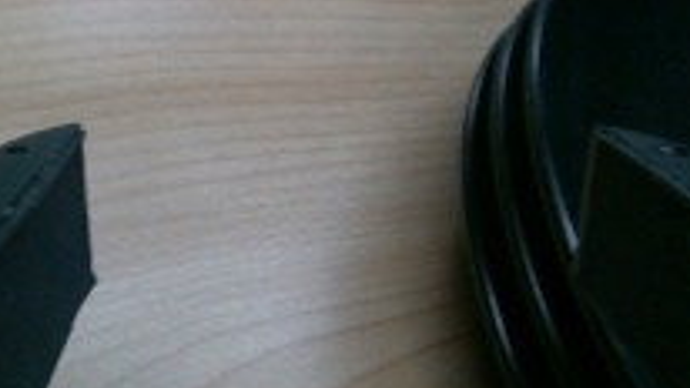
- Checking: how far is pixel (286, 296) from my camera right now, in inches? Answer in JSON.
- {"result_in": 6.2}
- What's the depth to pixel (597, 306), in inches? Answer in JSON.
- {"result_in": 3.9}
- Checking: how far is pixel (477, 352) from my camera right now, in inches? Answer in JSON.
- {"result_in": 6.7}
